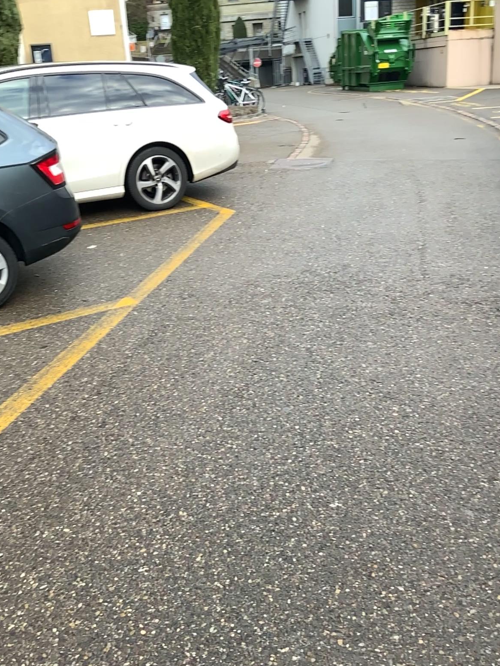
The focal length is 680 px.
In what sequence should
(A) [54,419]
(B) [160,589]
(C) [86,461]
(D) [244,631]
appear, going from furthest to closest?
(A) [54,419], (C) [86,461], (B) [160,589], (D) [244,631]

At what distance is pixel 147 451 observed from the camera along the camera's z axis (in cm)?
292

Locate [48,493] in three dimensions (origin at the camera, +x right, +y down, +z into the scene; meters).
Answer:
(-0.78, 0.62, 2.66)

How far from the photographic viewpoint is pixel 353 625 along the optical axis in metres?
1.99

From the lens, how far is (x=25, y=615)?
208 cm

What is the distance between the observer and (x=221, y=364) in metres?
3.69

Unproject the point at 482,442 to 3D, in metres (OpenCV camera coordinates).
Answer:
(0.97, 0.46, 2.86)

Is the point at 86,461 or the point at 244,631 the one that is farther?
the point at 86,461

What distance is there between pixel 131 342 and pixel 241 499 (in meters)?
1.68

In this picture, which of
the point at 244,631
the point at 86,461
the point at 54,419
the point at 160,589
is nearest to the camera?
the point at 244,631

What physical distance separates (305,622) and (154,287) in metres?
3.26

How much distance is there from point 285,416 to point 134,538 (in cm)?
100

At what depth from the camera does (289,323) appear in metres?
4.18

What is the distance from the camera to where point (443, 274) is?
473 cm

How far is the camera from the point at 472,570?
218cm

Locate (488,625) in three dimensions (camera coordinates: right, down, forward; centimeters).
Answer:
(68, 84, 197)

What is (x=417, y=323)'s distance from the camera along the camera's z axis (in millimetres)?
4048

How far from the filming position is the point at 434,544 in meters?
2.29

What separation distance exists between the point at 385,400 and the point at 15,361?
2.07 m

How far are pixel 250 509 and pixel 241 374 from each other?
44.8 inches

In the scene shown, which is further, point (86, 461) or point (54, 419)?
point (54, 419)

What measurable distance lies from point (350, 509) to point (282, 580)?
0.44 metres

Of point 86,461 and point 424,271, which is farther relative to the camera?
point 424,271
